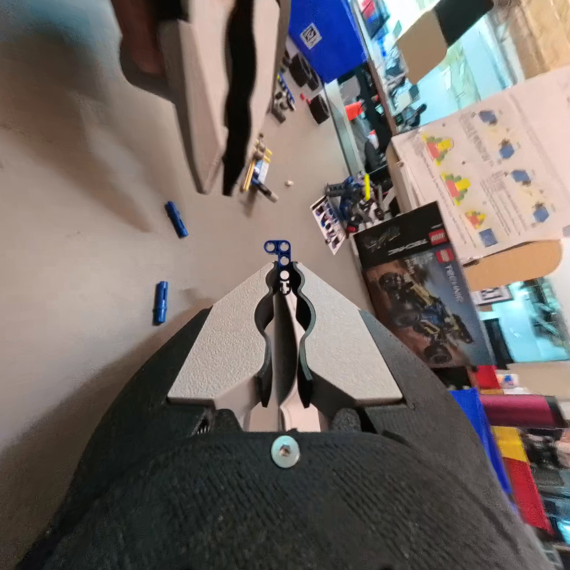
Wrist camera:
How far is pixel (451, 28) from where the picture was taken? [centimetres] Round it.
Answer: Somewhere near 141 cm.
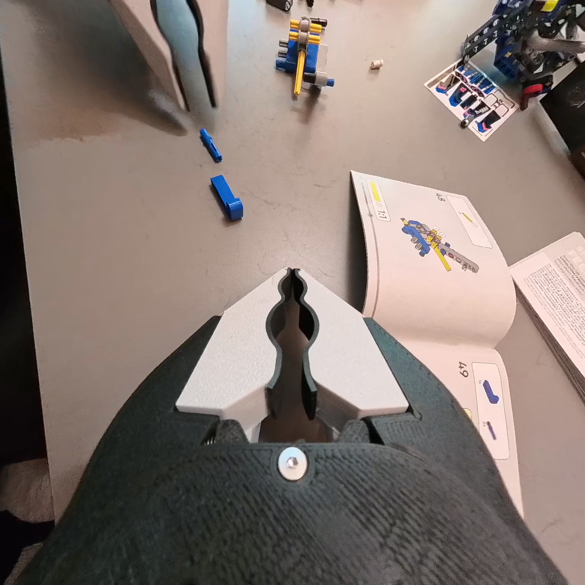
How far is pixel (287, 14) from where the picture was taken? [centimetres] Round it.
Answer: Somewhere near 22 cm.
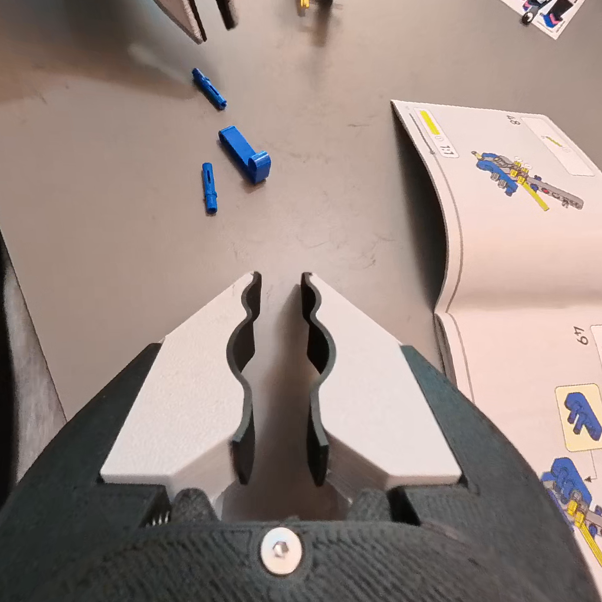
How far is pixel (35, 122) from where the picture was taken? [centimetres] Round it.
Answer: Somewhere near 15 cm.
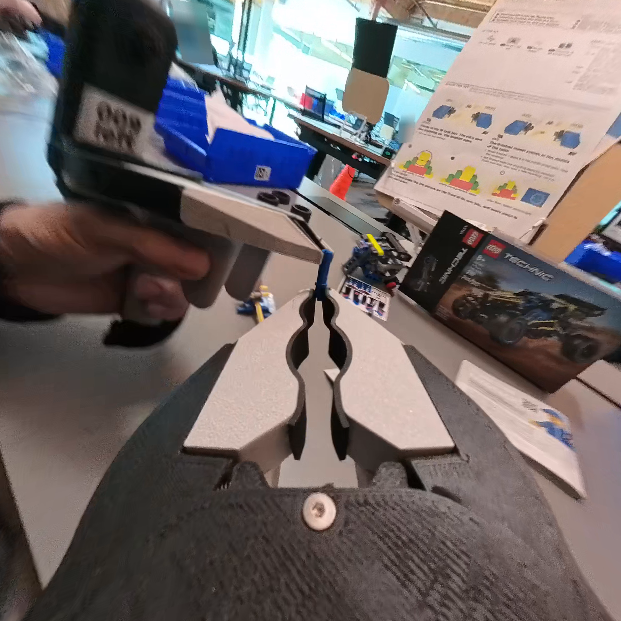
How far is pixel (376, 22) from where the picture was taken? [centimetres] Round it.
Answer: Somewhere near 157 cm.
